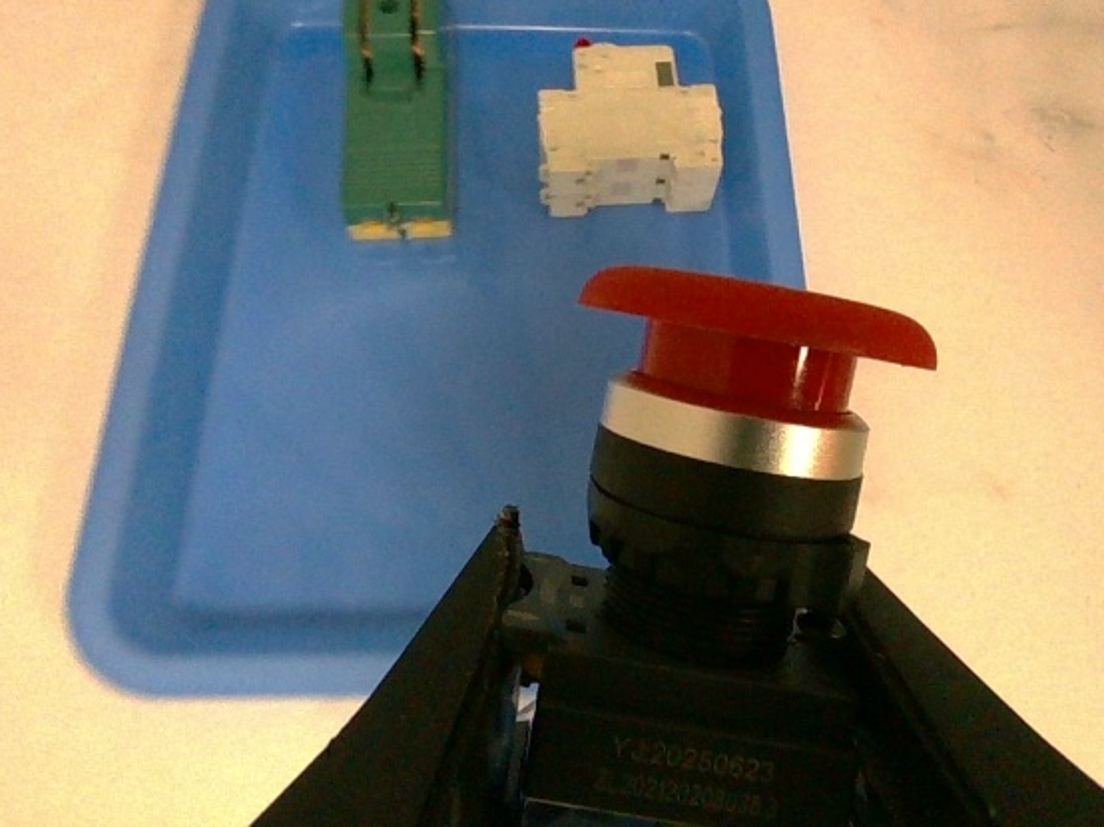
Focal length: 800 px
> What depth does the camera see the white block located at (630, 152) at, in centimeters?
32.7
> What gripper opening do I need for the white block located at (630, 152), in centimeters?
7.7
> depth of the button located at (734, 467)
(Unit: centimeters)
7.5
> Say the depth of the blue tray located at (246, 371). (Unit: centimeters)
32.3
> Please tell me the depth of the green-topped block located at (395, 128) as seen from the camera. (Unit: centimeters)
33.4
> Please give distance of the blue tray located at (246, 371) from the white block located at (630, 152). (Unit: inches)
7.1
